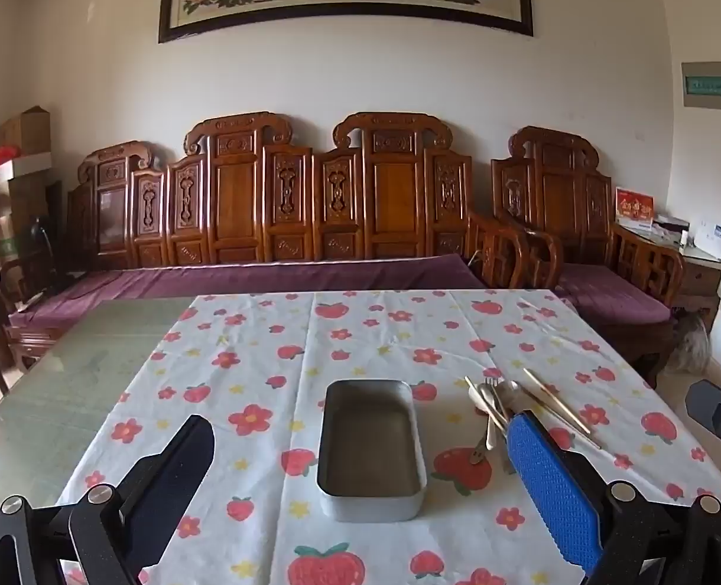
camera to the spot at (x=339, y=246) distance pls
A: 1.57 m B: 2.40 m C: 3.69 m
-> A
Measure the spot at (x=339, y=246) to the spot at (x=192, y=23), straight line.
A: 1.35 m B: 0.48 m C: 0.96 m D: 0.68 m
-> A
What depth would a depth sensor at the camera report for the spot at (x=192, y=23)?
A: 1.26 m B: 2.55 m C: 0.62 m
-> A
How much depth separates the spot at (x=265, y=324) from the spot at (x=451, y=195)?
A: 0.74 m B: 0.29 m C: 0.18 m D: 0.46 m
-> A
